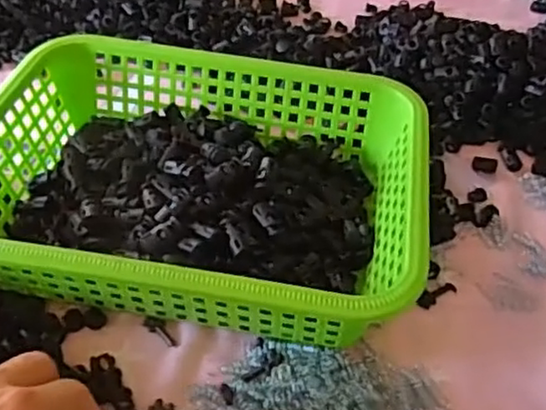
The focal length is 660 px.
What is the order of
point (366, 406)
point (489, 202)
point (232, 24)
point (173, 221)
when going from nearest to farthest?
point (366, 406) < point (173, 221) < point (489, 202) < point (232, 24)

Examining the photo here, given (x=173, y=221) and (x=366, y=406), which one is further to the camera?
(x=173, y=221)

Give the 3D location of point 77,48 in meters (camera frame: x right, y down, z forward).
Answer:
(-0.150, -0.120, 0.500)

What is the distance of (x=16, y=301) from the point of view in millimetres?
427

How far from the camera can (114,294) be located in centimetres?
41.0

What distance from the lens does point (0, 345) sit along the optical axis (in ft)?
1.253

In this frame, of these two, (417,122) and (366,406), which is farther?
(417,122)

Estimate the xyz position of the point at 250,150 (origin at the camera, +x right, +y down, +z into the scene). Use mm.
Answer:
(-16, -40, 474)

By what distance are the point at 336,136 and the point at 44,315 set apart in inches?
9.65

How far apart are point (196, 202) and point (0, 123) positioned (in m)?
0.145

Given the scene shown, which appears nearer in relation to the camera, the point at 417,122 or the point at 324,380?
the point at 324,380

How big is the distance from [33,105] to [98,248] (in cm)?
13.1

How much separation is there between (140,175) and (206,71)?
0.343 ft

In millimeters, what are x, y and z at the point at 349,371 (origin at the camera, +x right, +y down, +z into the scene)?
(46, 96, 404)

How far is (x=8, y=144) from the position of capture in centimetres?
45.9

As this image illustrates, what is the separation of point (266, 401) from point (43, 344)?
0.133m

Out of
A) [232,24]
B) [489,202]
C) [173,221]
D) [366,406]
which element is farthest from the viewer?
[232,24]

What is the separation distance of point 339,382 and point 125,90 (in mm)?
281

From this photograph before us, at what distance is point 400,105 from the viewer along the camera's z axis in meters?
0.479

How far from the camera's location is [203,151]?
0.468 m

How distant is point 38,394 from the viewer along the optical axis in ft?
0.934

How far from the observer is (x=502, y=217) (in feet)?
1.654

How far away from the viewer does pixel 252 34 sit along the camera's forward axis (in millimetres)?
617
